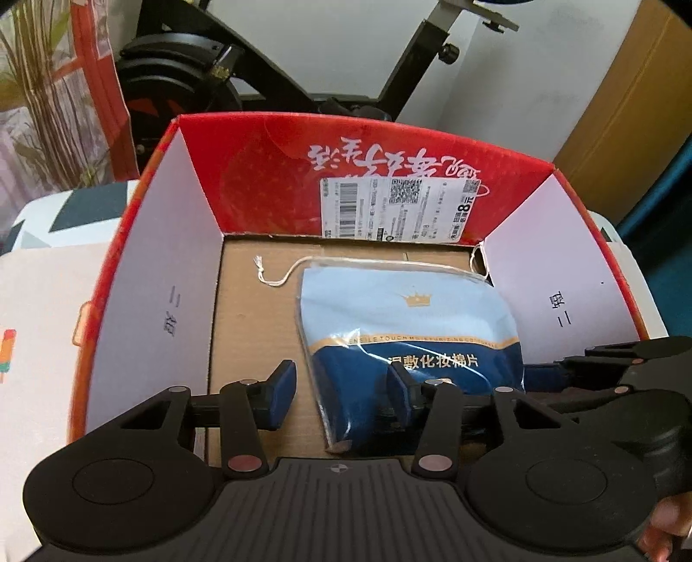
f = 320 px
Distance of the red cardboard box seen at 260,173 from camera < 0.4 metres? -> Yes.
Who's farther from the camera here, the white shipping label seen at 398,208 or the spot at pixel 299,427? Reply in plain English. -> The white shipping label seen at 398,208 is the farther one.
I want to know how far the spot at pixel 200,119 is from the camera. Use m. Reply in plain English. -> About 0.175 metres from the camera.
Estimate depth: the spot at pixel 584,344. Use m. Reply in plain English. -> I'd say 0.189 metres.
